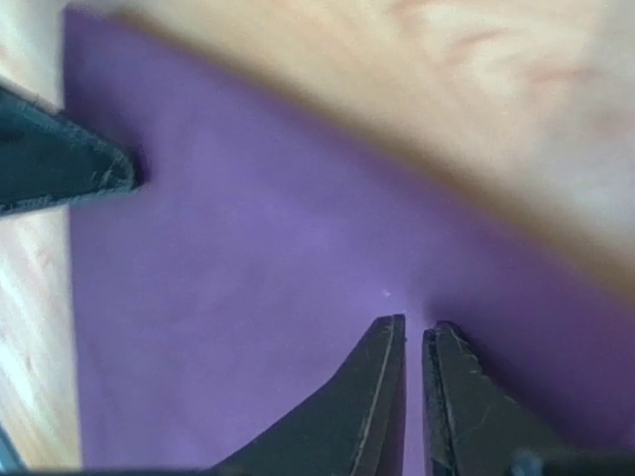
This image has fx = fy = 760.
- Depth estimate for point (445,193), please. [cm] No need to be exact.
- Around 17cm
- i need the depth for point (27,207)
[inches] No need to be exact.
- Around 10in
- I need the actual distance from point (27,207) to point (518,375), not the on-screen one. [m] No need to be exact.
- Around 0.17m
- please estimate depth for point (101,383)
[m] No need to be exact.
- Around 0.33m
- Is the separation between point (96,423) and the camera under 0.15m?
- No
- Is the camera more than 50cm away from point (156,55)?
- No
